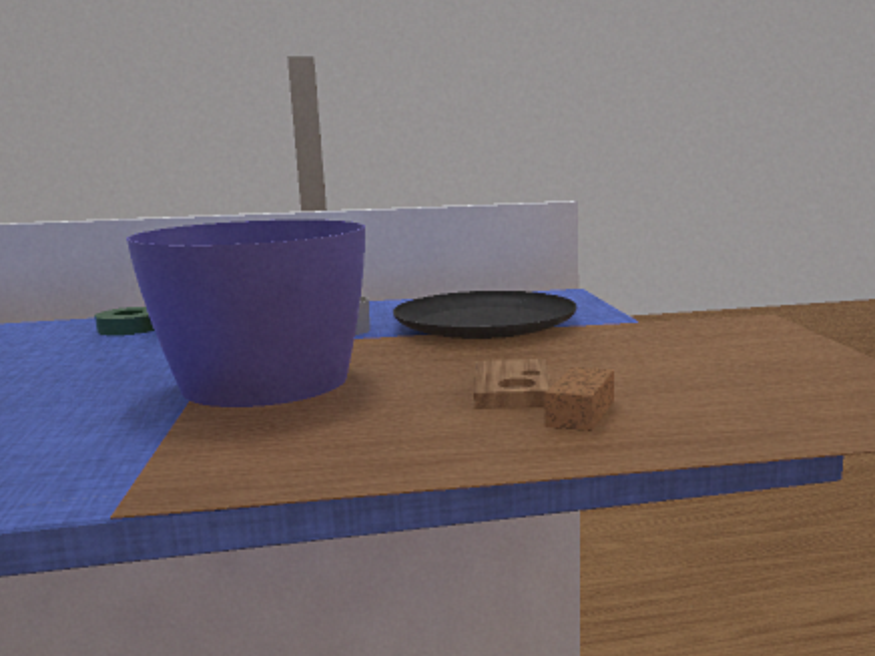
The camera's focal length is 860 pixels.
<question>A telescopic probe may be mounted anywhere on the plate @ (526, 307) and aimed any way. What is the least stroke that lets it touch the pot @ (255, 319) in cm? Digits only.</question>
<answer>10.5</answer>
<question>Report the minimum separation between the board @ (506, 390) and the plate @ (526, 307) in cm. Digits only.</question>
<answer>10.7</answer>
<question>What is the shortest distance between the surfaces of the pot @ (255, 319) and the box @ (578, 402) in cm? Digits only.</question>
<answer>18.9</answer>
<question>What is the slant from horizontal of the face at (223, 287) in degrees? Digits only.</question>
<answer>82</answer>
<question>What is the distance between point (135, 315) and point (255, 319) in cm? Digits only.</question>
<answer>38.5</answer>
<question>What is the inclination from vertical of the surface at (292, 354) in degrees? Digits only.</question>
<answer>13</answer>
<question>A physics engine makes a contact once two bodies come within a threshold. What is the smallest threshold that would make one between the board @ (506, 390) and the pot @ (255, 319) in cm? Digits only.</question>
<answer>10.7</answer>
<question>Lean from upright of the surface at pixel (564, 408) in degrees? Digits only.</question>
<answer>0</answer>
